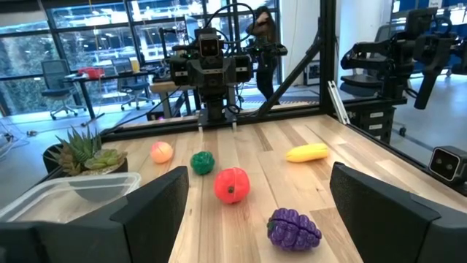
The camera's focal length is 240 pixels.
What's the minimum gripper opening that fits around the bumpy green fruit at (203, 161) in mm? 47
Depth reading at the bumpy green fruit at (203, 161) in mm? 479
